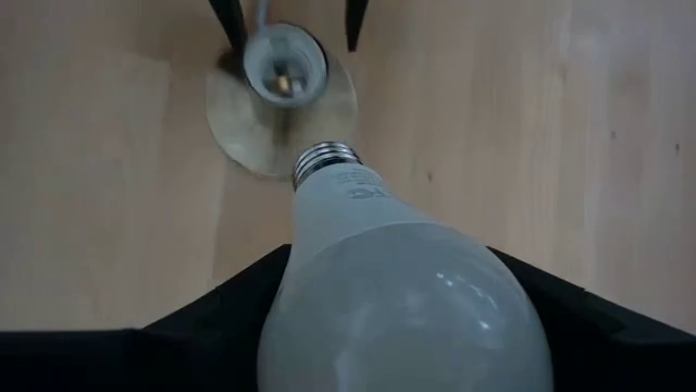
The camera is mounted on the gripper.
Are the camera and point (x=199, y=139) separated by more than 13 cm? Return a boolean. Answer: True
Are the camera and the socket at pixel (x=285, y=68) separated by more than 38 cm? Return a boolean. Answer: False
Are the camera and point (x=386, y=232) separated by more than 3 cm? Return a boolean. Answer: True
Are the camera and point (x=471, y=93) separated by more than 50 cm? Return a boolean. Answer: False
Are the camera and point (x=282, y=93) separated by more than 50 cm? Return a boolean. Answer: False
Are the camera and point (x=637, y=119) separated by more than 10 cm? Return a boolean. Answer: True
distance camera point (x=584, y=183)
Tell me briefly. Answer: About 29.5 cm from the camera.
